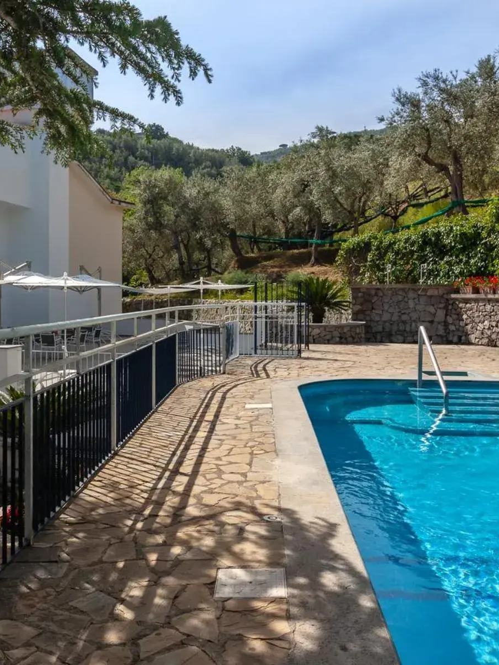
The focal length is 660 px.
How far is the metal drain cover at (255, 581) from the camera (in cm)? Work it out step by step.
Opposite edges: (215, 583), (286, 583)
True size ≈ 36.6 cm
Size in pixels = 286 - 215 = 71 px
Depth = focal length * true size / size in pixels = 660 * 36.6 / 71 = 340.2 cm
